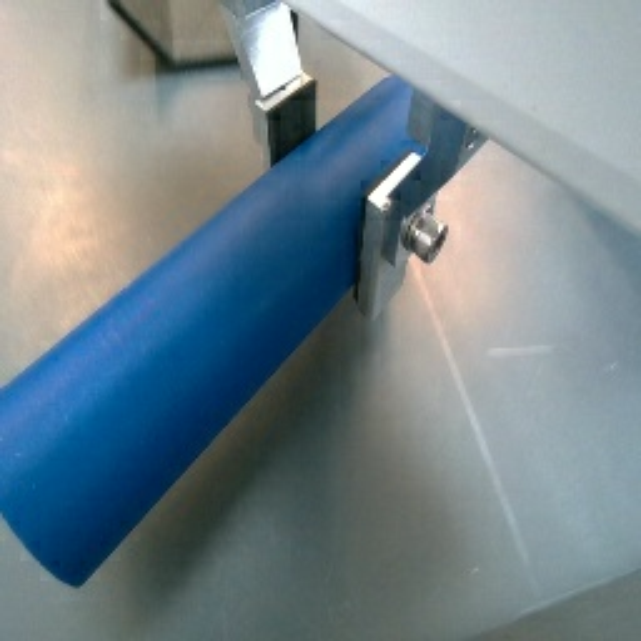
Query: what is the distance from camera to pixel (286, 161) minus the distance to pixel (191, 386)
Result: 1.2in
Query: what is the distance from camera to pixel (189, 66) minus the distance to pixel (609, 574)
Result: 4.3in
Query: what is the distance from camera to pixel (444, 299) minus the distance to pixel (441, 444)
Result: 1.1in
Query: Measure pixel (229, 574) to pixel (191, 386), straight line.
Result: 2.0in
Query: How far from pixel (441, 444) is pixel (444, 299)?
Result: 2.0in
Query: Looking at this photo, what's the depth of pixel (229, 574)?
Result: 4.8in
